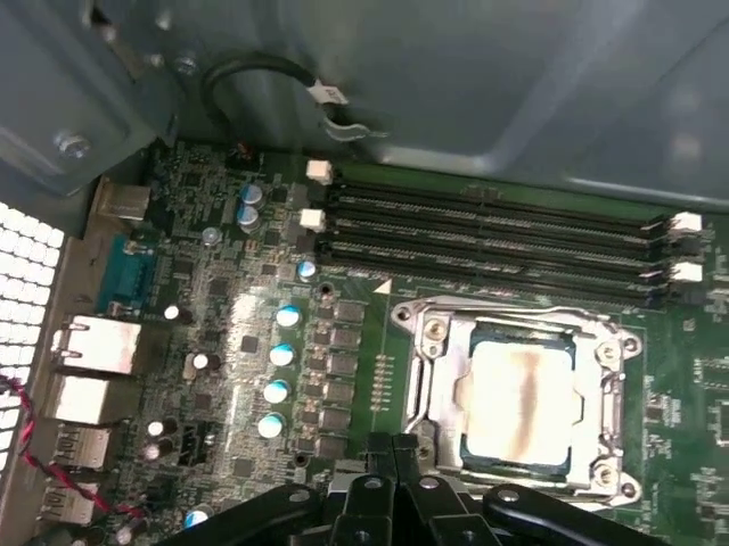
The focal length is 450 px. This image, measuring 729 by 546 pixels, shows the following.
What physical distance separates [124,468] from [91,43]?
0.141m

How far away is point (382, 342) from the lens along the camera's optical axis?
0.590 ft

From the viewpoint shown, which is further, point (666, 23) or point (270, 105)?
point (270, 105)

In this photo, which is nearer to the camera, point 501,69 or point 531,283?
point 501,69

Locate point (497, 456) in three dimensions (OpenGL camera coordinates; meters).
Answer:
(0.050, -0.066, -0.166)

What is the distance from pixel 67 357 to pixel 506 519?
0.139m

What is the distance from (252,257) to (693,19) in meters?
0.155

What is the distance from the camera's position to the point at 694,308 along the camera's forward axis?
0.188 metres

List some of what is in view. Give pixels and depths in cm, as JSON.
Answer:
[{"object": "cpu cover", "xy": [439, 340], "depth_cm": 17.5}]

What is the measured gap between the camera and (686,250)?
17.5 cm

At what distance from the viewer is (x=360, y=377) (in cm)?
17.7

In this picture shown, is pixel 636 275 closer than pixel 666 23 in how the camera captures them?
No

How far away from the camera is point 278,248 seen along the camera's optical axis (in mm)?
186

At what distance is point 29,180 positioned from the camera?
0.414 feet

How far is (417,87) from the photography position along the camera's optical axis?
14.8cm

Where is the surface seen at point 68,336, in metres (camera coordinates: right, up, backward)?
(-0.097, -0.019, -0.148)

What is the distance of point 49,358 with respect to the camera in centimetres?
14.4
